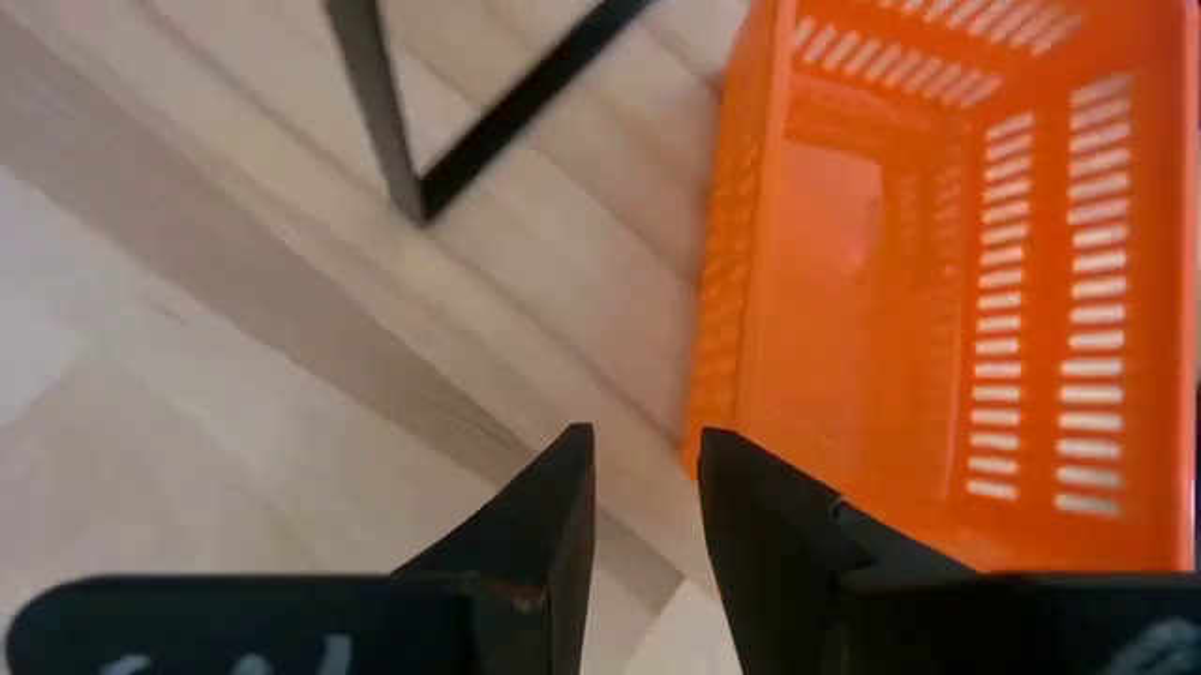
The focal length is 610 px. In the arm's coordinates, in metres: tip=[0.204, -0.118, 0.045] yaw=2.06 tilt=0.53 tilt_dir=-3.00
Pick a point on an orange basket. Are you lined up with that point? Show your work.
Orange basket: pixel (944, 334)
Going straight down, the gripper lands at: (595, 438)
Offset right in the image ≈ 0.113 m
Offset up in the image ≈ 0.033 m
Image right, in the arm's axes = (cos(yaw), sin(yaw)) = (cos(2.06), sin(2.06)) = (-0.470, 0.883)
Image up, in the arm's axes = (-sin(yaw), cos(yaw)) = (-0.883, -0.470)
Move = offset right × image right + offset up × image up = 0.113 × (-0.470, 0.883) + 0.033 × (-0.883, -0.470) = (-0.082, 0.084) m
Goal = tip + move = (0.204, -0.118) + (-0.082, 0.084) = (0.122, -0.034) m
Distance to move = √((-0.082)² + 0.084²) = 0.117 m
Lined up (within 0.02 m)? 0.117 ≥ 0.02, so no
